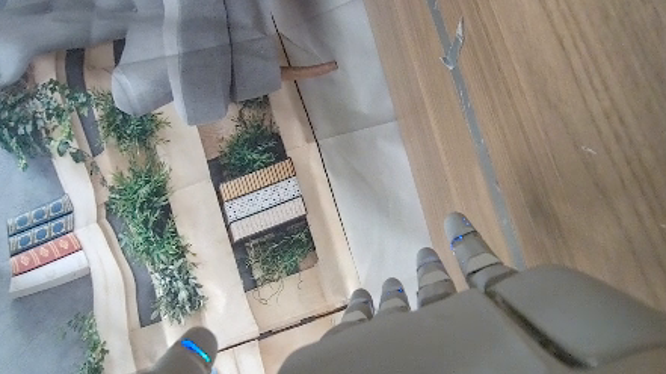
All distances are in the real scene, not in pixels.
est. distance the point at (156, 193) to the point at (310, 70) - 32.7 centimetres
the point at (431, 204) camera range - 46.0 centimetres
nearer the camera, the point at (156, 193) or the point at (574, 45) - The point at (574, 45)
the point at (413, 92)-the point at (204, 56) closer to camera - The point at (413, 92)
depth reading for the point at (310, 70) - 62.8 centimetres
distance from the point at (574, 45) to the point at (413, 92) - 28.8 centimetres
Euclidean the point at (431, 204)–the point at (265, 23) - 45.1 centimetres
